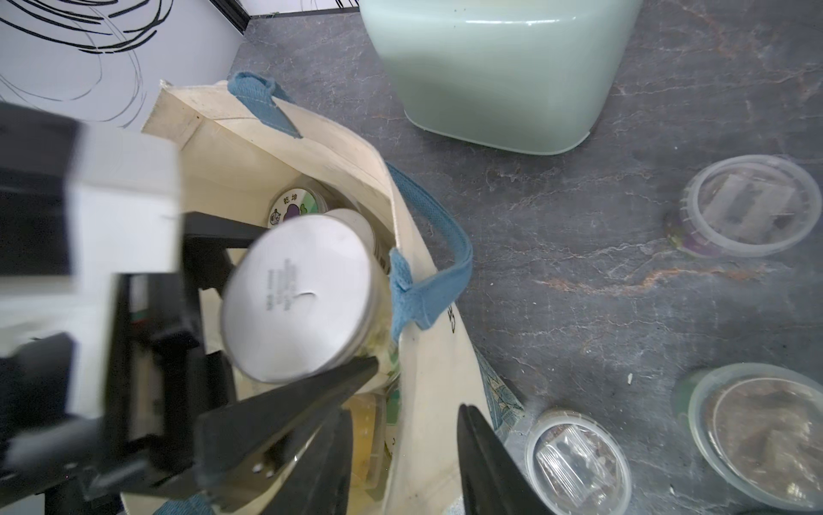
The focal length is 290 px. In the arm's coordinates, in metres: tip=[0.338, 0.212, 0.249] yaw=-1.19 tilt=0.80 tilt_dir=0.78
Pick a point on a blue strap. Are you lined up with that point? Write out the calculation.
Blue strap: pixel (253, 88)
Spot straight below the gripper: (486, 366)
Offset right in the picture ≈ -0.100 m
Offset up in the picture ≈ 0.161 m
Picture right, in the arm's axes = (cos(yaw), sin(yaw)) = (cos(-1.19), sin(-1.19)) = (0.372, -0.928)
Picture up, in the arm's axes = (-sin(yaw), cos(yaw)) = (0.928, 0.372)
Move = offset right × picture right + offset up × picture up = -0.100 × (0.372, -0.928) + 0.161 × (0.928, 0.372) = (0.112, 0.153) m
New position = tip + move = (0.338, 0.212) + (0.112, 0.153) = (0.450, 0.365) m
Length of the move = √(0.112² + 0.153²) = 0.190 m
Lined up (within 0.02 m)? 0.190 ≥ 0.02, so no
